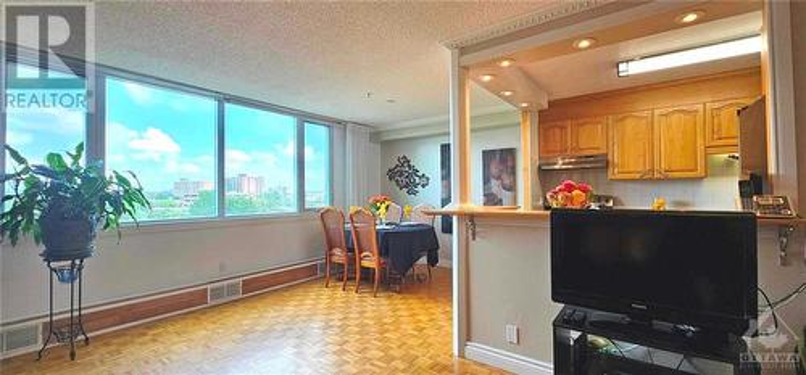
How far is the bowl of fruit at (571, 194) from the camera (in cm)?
224.0
